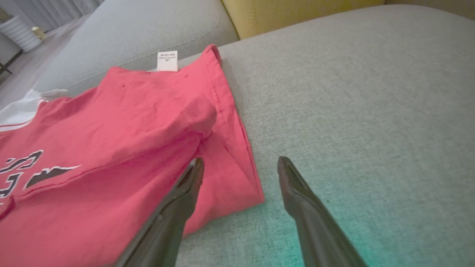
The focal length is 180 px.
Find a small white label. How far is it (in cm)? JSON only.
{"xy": [167, 58], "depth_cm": 23.7}
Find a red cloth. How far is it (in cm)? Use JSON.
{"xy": [109, 142], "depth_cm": 16.7}
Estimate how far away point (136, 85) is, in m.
0.197
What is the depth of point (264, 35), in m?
0.269
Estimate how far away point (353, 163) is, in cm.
11.8
